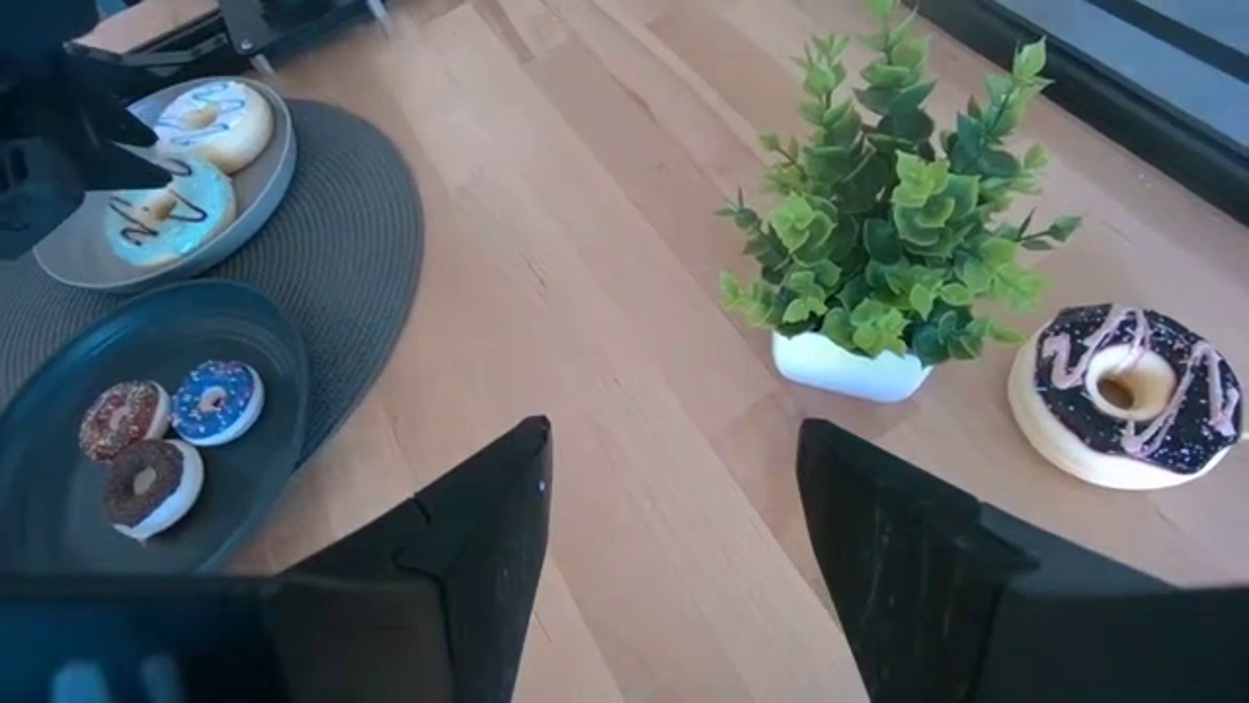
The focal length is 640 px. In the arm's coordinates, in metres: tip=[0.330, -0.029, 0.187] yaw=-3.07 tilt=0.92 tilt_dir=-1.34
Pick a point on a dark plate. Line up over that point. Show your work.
Dark plate: at (79, 352)
Spot straight below the gripper: (739, 619)
Error right in the picture ≈ -0.368 m
Error up in the picture ≈ 0.148 m
Picture right, in the arm's axes = (cos(yaw), sin(yaw)) = (cos(-3.07), sin(-3.07)) = (-0.997, -0.072)
Picture up, in the arm's axes = (-sin(yaw), cos(yaw)) = (0.072, -0.997)
Move = error right × picture right + error up × picture up = -0.368 × (-0.997, -0.072) + 0.148 × (0.072, -0.997) = (0.378, -0.121) m
New position = tip + move = (0.330, -0.029) + (0.378, -0.121) = (0.708, -0.150) m
Length of the move = √(0.378² + (-0.121)²) = 0.397 m
Lined up to begin with (within 0.02 m)? 0.397 ≥ 0.02, so no
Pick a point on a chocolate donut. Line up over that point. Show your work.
Chocolate donut: at (1130, 393)
Spot straight below the gripper: (739, 619)
Error right in the picture ≈ 0.172 m
Error up in the picture ≈ 0.081 m
Picture right, in the arm's axes = (cos(yaw), sin(yaw)) = (cos(-3.07), sin(-3.07)) = (-0.997, -0.072)
Picture up, in the arm's axes = (-sin(yaw), cos(yaw)) = (0.072, -0.997)
Move = error right × picture right + error up × picture up = 0.172 × (-0.997, -0.072) + 0.081 × (0.072, -0.997) = (-0.166, -0.093) m
New position = tip + move = (0.330, -0.029) + (-0.166, -0.093) = (0.164, -0.122) m
Length of the move = √((-0.166)² + (-0.093)²) = 0.190 m
Lined up to begin with (within 0.02 m)? 0.190 ≥ 0.02, so no
